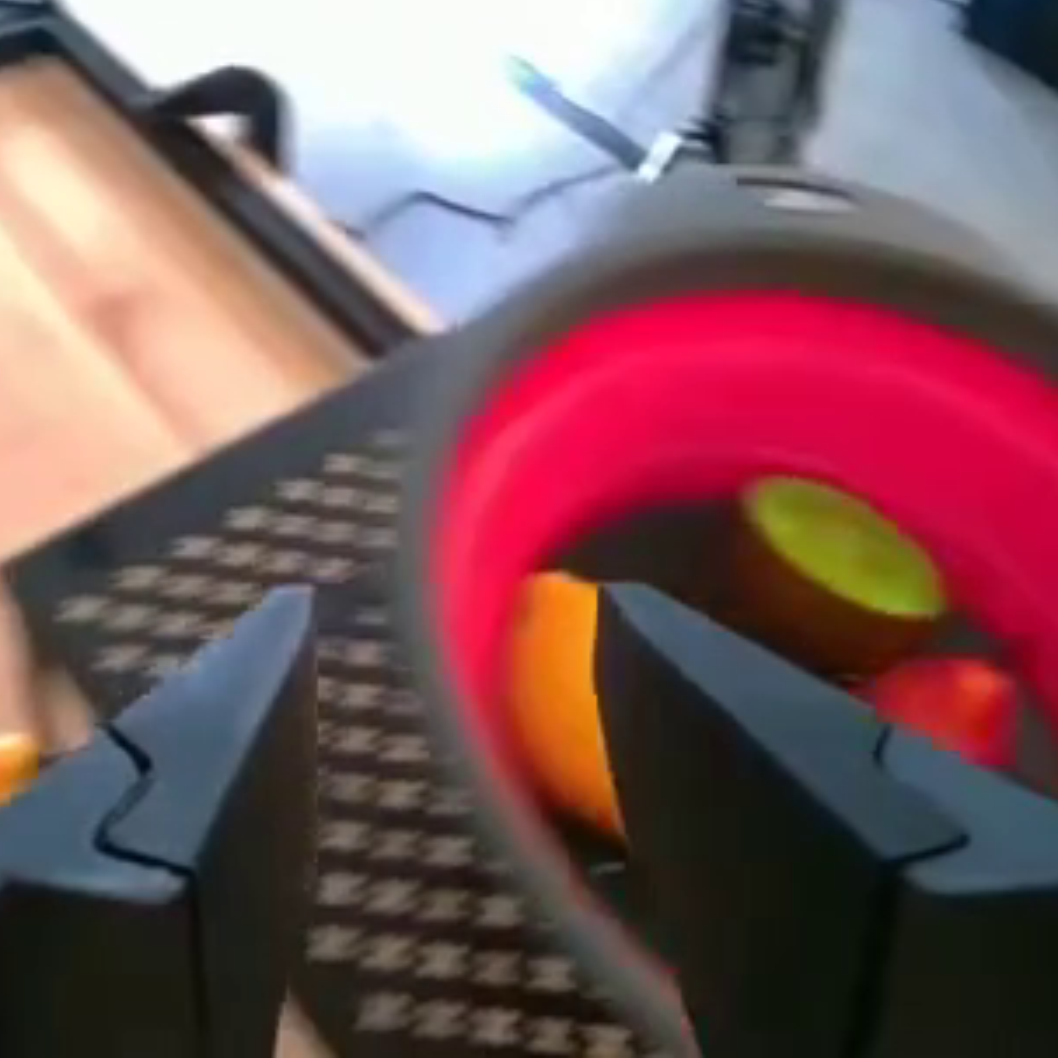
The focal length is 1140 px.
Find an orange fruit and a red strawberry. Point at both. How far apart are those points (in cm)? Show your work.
Orange fruit: pixel (549, 644), depth ≈ 23.7 cm
Red strawberry: pixel (948, 696), depth ≈ 24.6 cm
Gap across the image ≈ 9.0 cm
Depth gap = 24.6 - 23.7 = 0.9 cm
Distance = sqrt(gap across the image^2 + depth gap^2) = sqrt(9.0^2 + 0.9^2) = 9.0 cm
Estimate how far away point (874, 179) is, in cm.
211.9
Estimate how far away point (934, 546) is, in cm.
28.1
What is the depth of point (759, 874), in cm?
7.3
